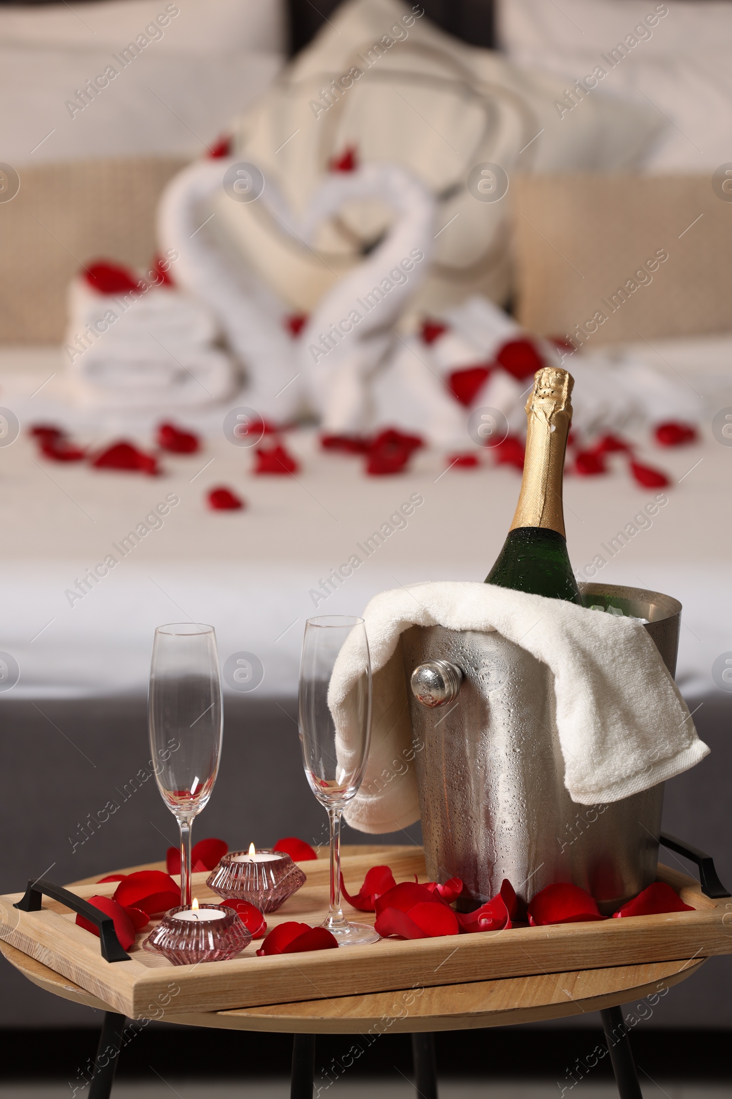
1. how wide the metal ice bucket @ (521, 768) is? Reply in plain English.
That'd be about 0.20 metres.
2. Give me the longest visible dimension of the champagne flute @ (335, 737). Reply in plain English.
Roughly 0.22 metres at its longest.
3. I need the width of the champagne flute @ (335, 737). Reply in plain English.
Approximately 0.04 metres.
